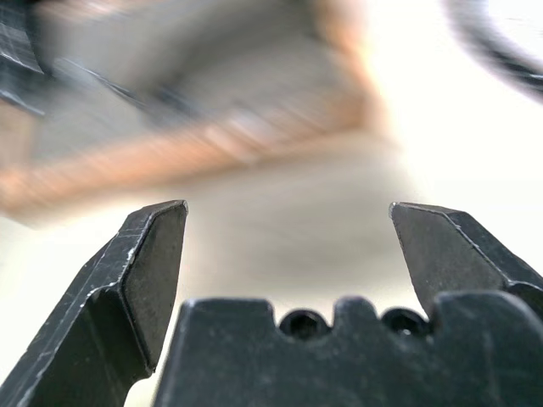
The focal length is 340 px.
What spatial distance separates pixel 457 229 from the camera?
0.242 ft

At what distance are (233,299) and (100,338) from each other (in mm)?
25

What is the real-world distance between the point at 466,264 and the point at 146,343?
2.68 inches

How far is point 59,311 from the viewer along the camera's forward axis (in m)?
0.056

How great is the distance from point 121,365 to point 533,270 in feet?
0.260

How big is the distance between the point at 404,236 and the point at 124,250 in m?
0.078

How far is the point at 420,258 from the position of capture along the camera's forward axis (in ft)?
0.296

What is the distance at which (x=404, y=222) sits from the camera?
3.94 inches

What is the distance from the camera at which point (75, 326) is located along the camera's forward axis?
0.054 m

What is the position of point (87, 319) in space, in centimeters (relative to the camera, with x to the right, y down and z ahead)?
(-3.0, 2.0, 5.6)

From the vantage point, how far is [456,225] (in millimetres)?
75

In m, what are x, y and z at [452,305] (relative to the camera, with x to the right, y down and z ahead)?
(0.030, 0.017, 0.054)

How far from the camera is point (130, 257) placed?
0.213ft

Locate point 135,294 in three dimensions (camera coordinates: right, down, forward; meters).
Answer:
(-0.025, 0.018, 0.064)

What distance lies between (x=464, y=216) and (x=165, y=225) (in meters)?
0.072

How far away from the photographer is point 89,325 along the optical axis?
5.6 cm

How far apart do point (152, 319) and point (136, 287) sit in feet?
0.034

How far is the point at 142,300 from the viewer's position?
0.066 m
